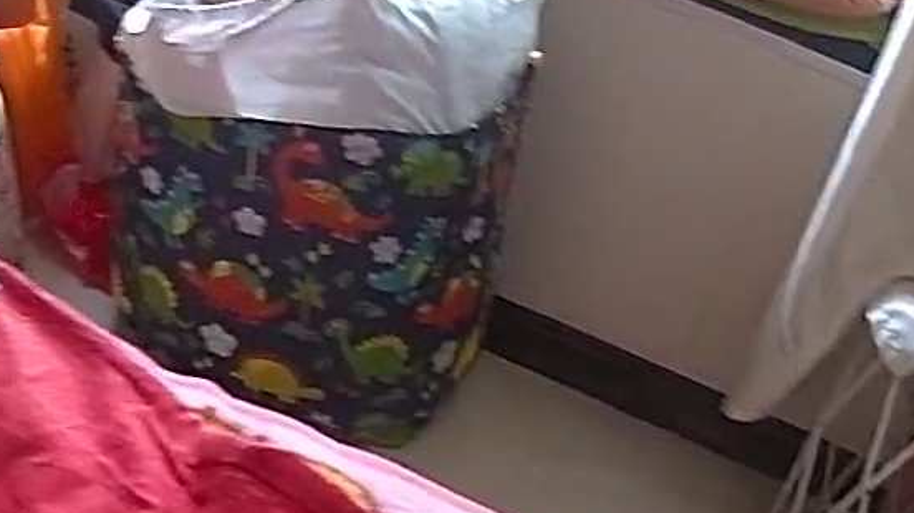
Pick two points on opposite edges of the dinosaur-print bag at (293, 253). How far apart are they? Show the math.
Physical size ≈ 51.3 cm
Endpoints: (114, 256), (498, 250)
Size in the image = √((498 - 114)² + (256 - 250)²) = 384 px
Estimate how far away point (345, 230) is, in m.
1.167
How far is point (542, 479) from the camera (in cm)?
138.3
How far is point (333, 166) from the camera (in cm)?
112.8
